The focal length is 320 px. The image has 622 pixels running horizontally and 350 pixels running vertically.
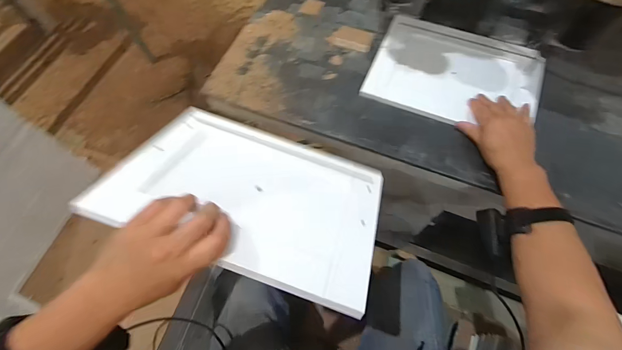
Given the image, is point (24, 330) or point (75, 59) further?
point (75, 59)

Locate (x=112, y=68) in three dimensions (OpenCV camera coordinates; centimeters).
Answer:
(-98.7, -52.7, 161.2)

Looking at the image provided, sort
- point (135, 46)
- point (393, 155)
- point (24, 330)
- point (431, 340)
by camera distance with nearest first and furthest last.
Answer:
point (24, 330), point (393, 155), point (431, 340), point (135, 46)

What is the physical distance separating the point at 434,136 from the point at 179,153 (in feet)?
1.34

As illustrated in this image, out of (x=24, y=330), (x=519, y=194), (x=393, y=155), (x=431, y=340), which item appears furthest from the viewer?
(x=431, y=340)

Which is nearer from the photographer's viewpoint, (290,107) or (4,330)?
(4,330)

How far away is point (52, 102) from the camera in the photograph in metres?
1.50

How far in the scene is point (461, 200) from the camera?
68.8cm

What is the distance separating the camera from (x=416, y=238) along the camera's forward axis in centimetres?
101.8

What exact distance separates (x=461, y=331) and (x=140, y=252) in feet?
3.31

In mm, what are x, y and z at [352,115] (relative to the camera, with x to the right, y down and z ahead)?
(74, -106, 581)

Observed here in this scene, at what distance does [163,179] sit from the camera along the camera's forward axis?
36.5 cm

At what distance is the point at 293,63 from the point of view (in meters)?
0.63

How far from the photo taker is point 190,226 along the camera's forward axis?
0.29 metres

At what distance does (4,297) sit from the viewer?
570 mm

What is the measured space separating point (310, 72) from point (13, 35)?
6.378 feet

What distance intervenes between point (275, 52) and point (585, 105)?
0.58m

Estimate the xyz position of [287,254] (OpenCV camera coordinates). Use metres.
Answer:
(-0.023, 0.080, 0.328)

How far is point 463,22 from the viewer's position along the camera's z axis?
684mm

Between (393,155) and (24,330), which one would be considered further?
(393,155)

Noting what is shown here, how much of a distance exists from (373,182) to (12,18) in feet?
7.17

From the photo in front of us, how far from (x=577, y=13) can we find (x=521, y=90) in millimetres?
151

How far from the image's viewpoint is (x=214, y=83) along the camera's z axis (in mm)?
629
